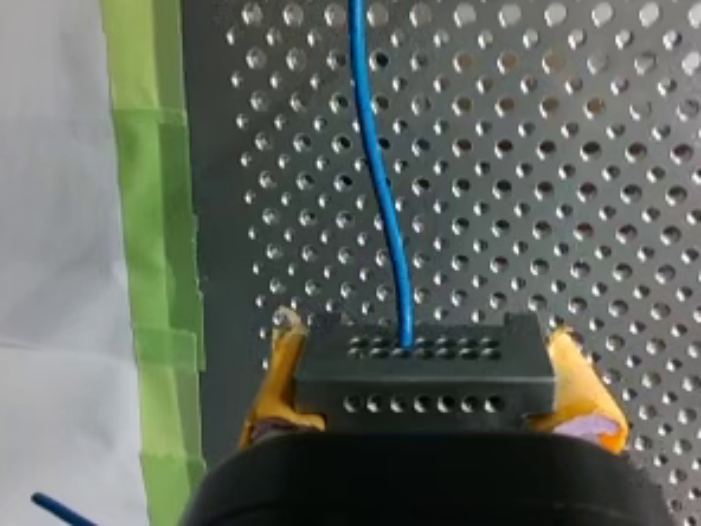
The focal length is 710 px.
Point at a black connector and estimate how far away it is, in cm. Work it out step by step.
Pixel: (425, 396)
Edge pixels: (294, 377), (549, 371)
Size in pixels = sqrt((549 - 294)^2 + (377 - 371)^2) = 255 px
Physical size ≈ 4.0 cm
Distance from the camera = focal length * physical size / size in pixels = 710 * 4.0 / 255 = 11.1 cm
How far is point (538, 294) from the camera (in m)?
0.365
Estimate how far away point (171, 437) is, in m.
0.442
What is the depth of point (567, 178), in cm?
34.0
